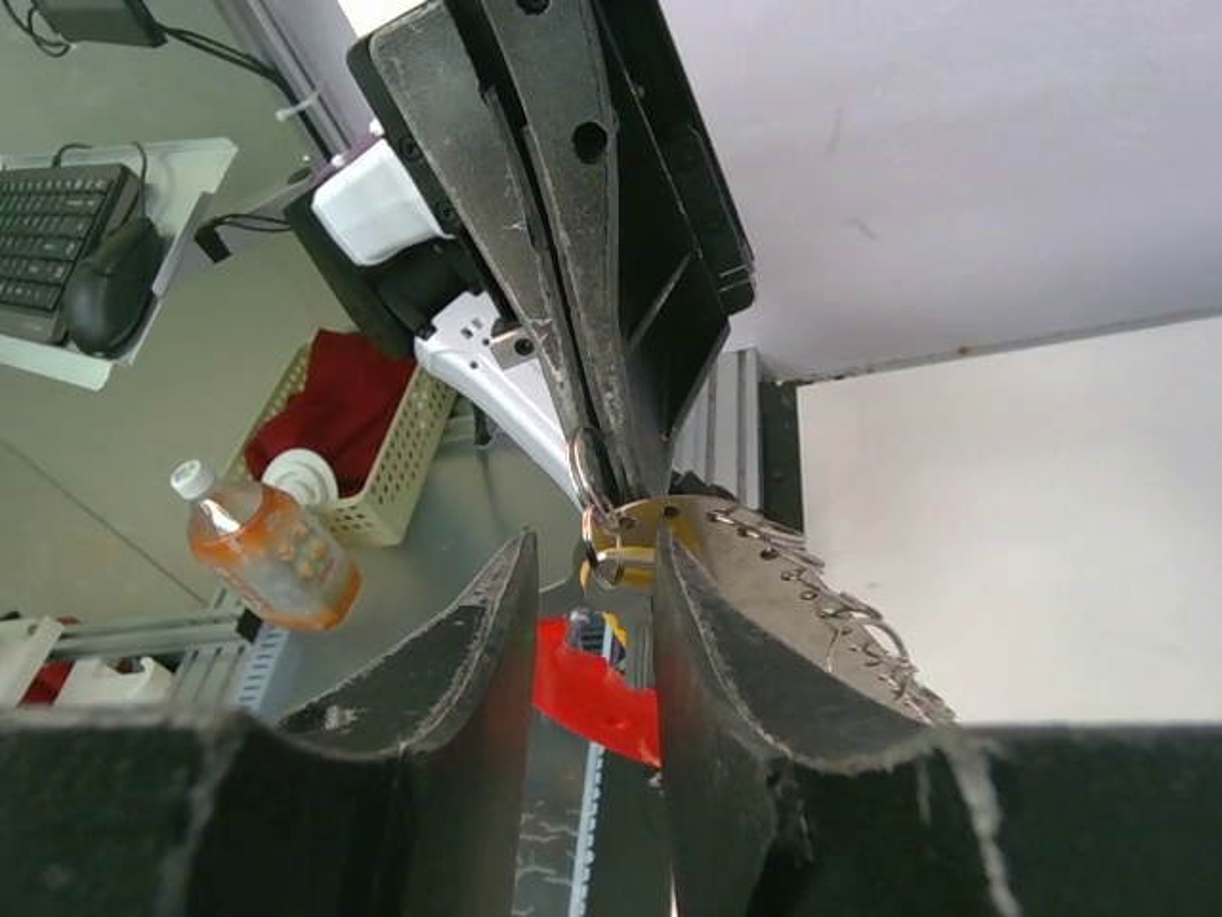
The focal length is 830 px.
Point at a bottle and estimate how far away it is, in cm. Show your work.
Pixel: (260, 539)
Endpoints: (178, 468), (342, 617)
Apparent span = sqrt((342 - 178)^2 + (617 - 468)^2) = 222 px
Actual span: about 19.8 cm
Depth = focal length * actual span / apparent span = 830 * 19.8 / 222 = 74.0 cm
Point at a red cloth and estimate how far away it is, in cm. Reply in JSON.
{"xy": [335, 419], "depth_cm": 92.2}
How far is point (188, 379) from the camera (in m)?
1.240
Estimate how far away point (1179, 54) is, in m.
0.594
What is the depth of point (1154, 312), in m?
0.752
